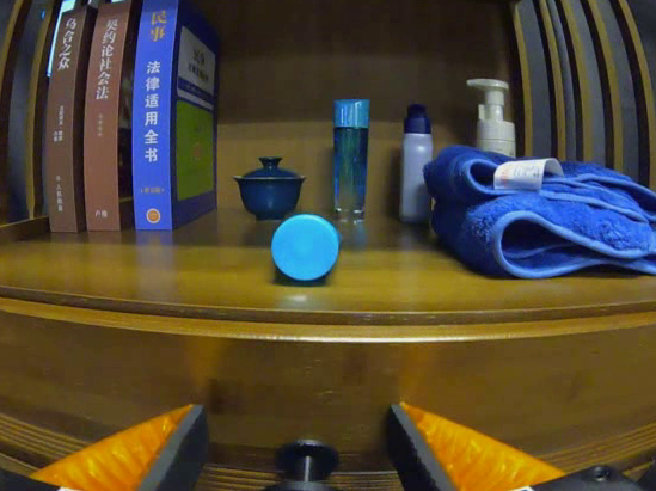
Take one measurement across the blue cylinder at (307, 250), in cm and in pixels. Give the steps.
True size ≈ 3.2 cm
Edge pixels: (270, 250), (338, 250)
Size in the image = 338 − 270 = 68 px
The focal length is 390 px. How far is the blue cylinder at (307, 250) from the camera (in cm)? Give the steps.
Distance from the camera = focal length × true size / size in the image = 390 × 3.2 / 68 = 18.4 cm
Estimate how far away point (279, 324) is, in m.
0.144
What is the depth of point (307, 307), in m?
0.150
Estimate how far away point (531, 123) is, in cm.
41.3
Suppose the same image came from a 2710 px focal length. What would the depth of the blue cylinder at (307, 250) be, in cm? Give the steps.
Distance from the camera = focal length × true size / size in the image = 2710 × 3.2 / 68 = 127.5 cm
